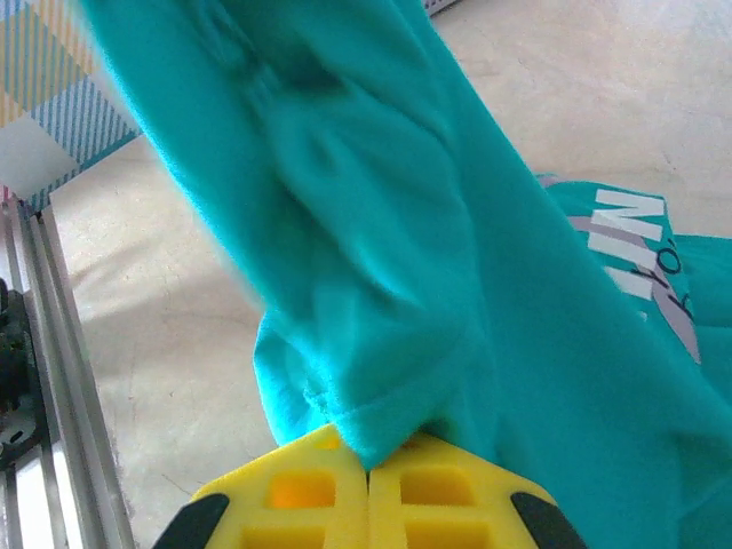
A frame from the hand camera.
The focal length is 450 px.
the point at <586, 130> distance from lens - 36.6 cm
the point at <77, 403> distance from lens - 35.5 cm
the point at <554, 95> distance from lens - 40.3 cm
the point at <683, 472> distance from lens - 16.6 cm
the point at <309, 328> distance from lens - 7.7 cm
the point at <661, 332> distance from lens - 19.3 cm
